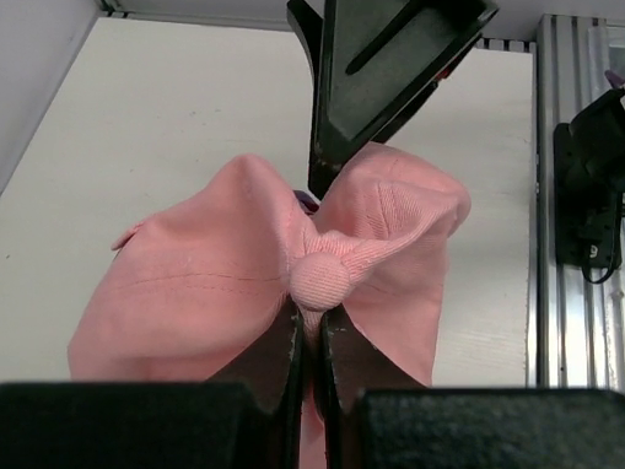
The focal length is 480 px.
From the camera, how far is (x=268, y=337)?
0.340 feet

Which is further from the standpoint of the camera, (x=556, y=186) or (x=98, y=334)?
(x=556, y=186)

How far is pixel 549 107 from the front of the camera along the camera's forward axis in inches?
25.71

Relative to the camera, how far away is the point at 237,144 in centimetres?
67.4

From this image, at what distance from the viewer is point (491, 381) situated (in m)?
0.508

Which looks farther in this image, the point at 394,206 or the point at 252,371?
the point at 394,206

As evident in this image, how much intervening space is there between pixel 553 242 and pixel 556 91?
0.780 feet

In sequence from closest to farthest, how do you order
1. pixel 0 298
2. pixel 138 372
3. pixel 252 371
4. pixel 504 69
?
pixel 252 371
pixel 138 372
pixel 0 298
pixel 504 69

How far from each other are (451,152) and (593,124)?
18.2cm

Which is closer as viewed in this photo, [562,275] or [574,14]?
[562,275]

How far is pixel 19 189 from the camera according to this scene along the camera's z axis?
674mm

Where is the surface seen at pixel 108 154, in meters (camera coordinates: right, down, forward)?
(-0.291, -0.115, 0.687)

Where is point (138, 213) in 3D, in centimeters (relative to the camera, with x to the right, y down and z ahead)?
(-23.1, -2.8, 63.9)

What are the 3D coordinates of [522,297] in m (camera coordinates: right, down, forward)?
(0.241, 0.073, 0.544)

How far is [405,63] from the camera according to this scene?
0.619ft

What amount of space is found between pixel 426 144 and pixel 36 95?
588mm

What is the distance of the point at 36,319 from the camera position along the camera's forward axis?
0.585m

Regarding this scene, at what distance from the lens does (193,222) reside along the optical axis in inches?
7.39

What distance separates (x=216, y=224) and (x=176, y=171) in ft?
1.670

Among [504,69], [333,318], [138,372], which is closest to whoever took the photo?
[333,318]

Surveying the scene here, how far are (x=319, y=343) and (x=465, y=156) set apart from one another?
57.5 cm

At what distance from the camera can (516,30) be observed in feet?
2.449

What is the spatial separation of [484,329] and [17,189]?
645mm
